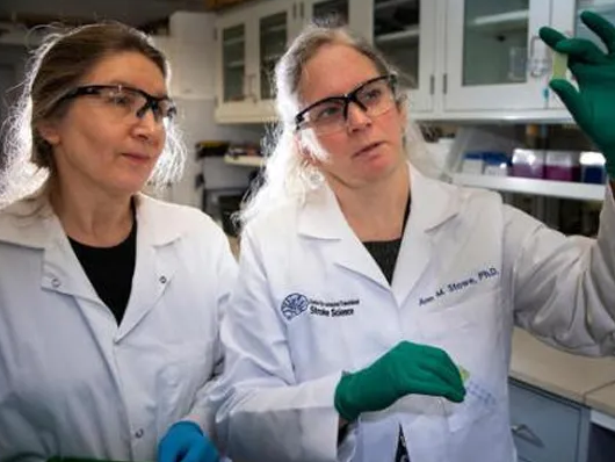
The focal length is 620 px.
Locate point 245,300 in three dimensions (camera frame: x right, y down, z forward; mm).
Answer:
(-111, 123, 1109)

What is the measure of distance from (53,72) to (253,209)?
1.50ft

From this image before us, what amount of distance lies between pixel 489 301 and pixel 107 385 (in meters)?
0.68

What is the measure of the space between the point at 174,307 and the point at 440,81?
139 centimetres

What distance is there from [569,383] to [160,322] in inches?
41.3

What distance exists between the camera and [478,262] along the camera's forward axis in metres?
1.11

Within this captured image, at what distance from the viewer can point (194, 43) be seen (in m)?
3.61

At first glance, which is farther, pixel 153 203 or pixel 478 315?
pixel 153 203

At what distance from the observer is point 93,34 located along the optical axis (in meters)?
1.14

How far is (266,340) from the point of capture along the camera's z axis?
3.51 ft

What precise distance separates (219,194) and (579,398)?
8.87 ft

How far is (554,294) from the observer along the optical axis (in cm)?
103

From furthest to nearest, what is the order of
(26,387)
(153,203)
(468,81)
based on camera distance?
(468,81) > (153,203) > (26,387)

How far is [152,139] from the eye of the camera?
3.67ft

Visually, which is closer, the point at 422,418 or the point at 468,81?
the point at 422,418

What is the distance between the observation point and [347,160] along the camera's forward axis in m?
1.13

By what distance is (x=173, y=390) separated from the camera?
44.4 inches

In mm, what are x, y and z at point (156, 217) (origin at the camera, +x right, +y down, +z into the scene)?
(-304, -27, 1252)

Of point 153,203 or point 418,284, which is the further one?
point 153,203

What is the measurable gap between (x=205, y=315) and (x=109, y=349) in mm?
190

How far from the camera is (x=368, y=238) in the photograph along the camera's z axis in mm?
1177

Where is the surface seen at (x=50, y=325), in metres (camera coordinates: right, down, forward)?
(-0.45, 0.17, 1.09)

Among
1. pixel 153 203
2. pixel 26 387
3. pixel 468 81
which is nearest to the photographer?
pixel 26 387
